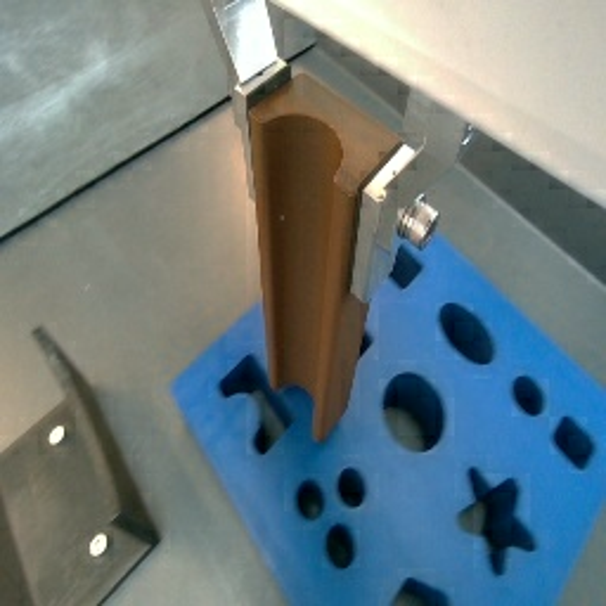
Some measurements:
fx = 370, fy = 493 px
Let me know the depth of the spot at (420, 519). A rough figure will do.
22 centimetres
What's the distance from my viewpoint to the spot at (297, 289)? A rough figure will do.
17 centimetres
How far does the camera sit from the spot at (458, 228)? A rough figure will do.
39 centimetres
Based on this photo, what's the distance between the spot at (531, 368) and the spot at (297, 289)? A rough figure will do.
20 centimetres
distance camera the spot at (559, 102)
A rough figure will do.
6 centimetres
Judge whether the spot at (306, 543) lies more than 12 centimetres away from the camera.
yes
